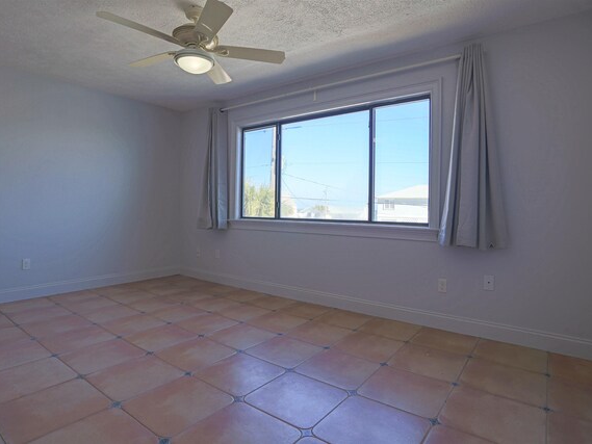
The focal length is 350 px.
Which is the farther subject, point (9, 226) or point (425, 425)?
point (9, 226)

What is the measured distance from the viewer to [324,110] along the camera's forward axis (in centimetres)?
374

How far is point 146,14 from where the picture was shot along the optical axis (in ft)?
8.18

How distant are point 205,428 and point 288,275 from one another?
2.41m

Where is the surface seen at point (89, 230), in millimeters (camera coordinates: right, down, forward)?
(-2539, 102, 4261)

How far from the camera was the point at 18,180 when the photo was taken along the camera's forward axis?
12.0 feet

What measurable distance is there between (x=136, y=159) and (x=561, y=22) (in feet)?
15.4

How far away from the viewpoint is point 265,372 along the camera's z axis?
220 centimetres

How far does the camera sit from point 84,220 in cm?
421

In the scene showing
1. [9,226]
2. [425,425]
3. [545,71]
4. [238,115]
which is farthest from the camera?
[238,115]

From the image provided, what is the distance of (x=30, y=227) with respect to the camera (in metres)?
3.76

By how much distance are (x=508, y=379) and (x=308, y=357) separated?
1.26 metres

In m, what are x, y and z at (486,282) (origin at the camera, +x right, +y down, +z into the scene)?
(1.53, 0.48, 2.77)

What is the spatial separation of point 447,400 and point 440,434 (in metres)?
0.32

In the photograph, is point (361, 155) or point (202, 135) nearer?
point (361, 155)

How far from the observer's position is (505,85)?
2.69 meters

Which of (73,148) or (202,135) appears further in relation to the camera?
(202,135)

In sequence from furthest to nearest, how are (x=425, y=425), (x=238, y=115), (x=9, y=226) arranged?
1. (x=238, y=115)
2. (x=9, y=226)
3. (x=425, y=425)

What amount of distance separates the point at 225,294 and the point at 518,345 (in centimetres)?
292

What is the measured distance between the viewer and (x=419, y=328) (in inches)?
119

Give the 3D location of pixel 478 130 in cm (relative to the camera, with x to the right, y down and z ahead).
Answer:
(141, -71, 268)

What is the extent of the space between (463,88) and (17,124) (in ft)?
14.3

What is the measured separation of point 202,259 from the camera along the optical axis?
16.2 feet
